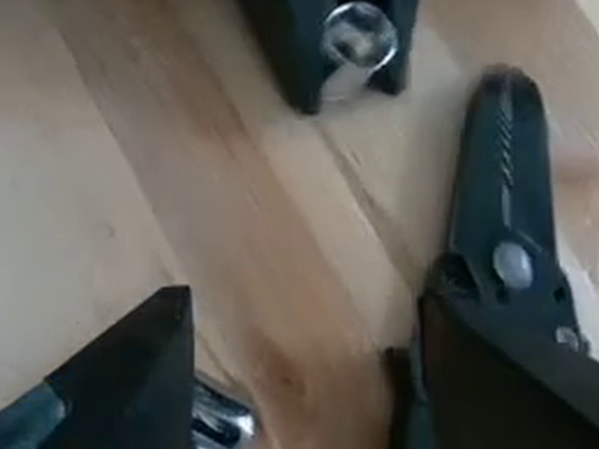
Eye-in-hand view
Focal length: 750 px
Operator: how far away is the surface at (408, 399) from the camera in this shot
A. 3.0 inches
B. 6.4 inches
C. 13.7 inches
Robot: B
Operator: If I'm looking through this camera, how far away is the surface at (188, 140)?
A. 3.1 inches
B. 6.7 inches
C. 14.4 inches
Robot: B
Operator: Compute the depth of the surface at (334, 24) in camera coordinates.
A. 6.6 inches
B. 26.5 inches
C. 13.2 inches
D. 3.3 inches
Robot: A
